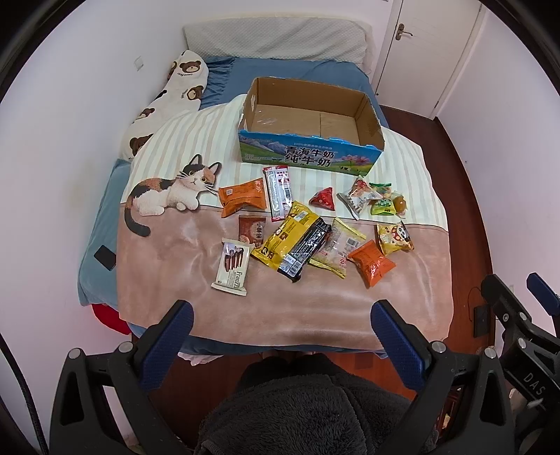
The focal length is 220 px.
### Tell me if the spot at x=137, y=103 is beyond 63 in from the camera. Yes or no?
No

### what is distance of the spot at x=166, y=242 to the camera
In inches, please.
19.2 in

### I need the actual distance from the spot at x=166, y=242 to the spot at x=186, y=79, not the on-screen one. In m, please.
1.328 m

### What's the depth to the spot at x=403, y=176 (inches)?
22.2 in

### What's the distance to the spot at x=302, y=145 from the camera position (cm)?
45.9 cm

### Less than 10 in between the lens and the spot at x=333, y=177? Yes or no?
No

